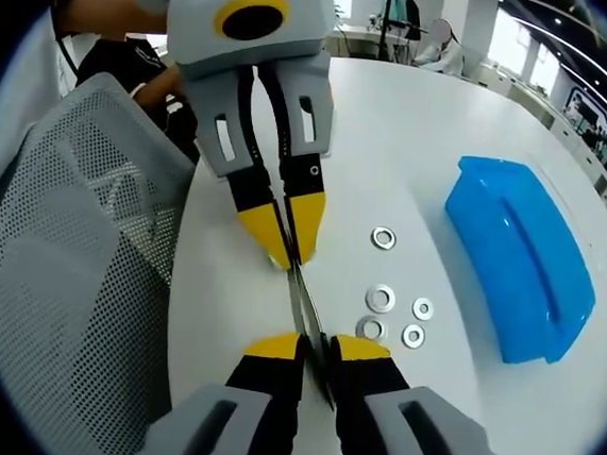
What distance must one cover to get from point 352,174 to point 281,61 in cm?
12.5

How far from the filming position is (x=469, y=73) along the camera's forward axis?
140.1 centimetres

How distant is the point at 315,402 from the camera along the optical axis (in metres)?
0.098

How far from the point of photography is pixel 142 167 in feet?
0.555

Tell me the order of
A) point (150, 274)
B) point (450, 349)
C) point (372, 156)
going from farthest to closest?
point (372, 156) > point (150, 274) > point (450, 349)

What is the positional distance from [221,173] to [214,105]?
0.126 ft

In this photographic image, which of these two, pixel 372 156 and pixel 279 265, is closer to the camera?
pixel 279 265

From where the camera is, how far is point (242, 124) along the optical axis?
11.0cm

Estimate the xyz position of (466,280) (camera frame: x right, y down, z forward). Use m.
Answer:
(0.123, 0.040, 0.135)

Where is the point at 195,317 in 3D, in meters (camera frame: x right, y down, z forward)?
(-0.073, 0.058, 0.128)

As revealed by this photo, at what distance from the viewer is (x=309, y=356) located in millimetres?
114

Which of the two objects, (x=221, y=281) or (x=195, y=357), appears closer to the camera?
(x=195, y=357)

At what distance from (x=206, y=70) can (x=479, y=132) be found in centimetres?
41.2

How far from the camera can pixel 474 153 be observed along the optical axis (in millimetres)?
232

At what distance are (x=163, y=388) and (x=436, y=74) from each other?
894mm

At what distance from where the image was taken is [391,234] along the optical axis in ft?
0.527

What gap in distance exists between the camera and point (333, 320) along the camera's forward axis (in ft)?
0.415

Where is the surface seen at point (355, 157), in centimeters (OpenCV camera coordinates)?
(5.2, -7.1, 21.5)

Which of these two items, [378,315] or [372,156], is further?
[372,156]

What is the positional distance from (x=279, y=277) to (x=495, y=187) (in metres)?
0.226

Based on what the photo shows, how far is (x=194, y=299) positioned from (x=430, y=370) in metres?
0.161

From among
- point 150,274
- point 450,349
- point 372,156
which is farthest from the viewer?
point 372,156

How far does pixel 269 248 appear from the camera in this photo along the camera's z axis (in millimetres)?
132
